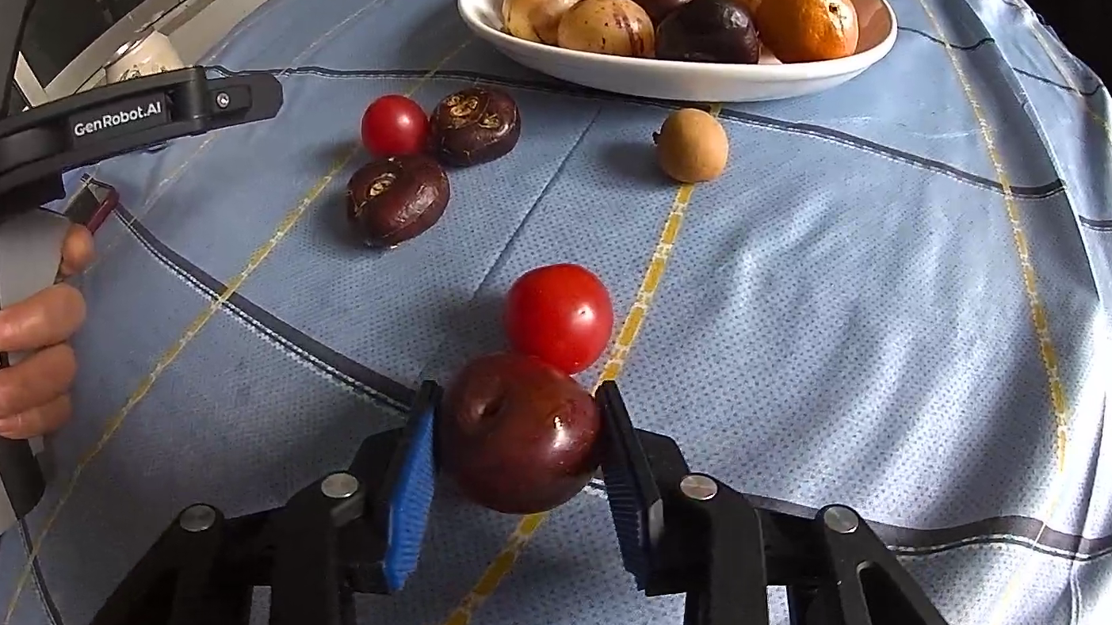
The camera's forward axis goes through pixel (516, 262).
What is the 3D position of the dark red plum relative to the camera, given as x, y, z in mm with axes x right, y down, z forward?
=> (-1, 34, 98)
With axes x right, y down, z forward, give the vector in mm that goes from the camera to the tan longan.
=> (59, -44, 161)
